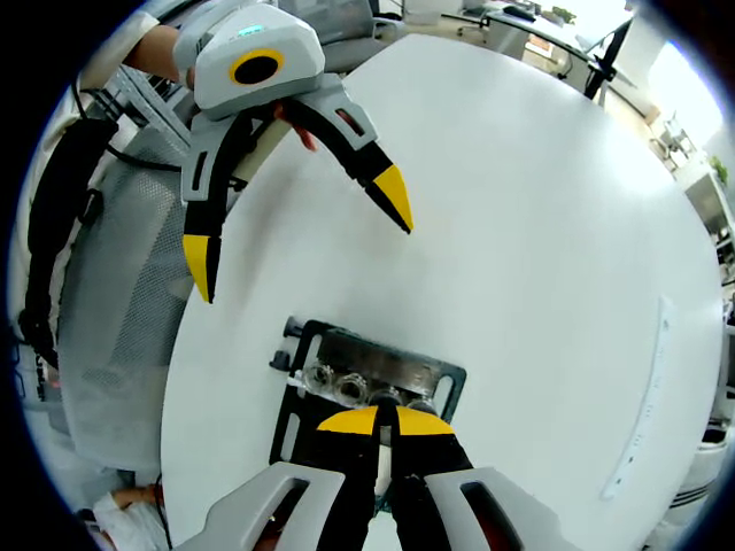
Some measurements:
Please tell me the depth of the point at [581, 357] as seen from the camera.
About 0.172 meters from the camera.
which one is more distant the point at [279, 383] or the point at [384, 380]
Looks like the point at [279, 383].
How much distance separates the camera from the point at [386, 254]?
That's 0.207 meters.
